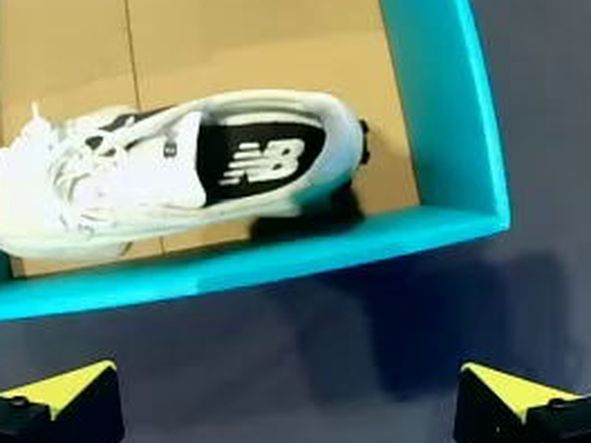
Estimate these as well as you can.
What is the distance between the camera and point [260, 249]? Reply in plain English. -> Approximately 11.5 inches.
Distance of point [574, 341] from the lens? Reply in plain English. -> That's 15.5 inches.
How far is point [276, 287] from where the picture was taken? Reply in plain English. -> Estimated at 14.8 inches.
